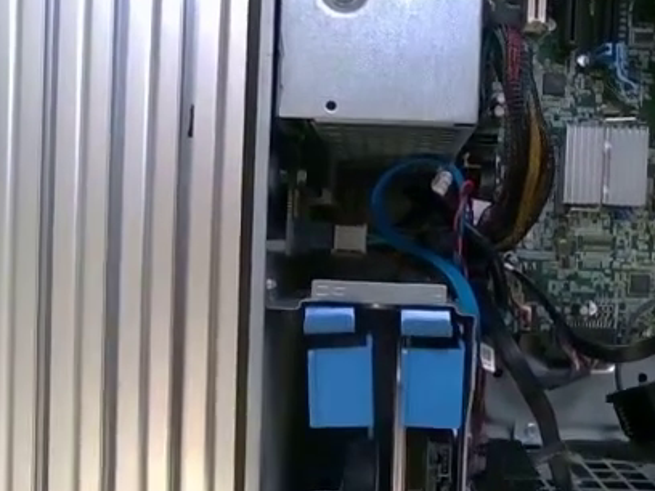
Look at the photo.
Looking at the spot at (296, 220) and the spot at (638, 337), what sits nearer the lens is the spot at (296, 220).
Along the camera's viewing axis, the spot at (398, 429) is 0.207 metres out.
The camera depth at the spot at (488, 236) is 0.275 metres.
Relative to the camera, the spot at (117, 405) sits at a depth of 0.378 metres.
Taking depth into account, the spot at (488, 236) and the spot at (117, 405) are 0.239 metres apart.
Measured from the camera, the spot at (557, 281) is 0.330 metres away.
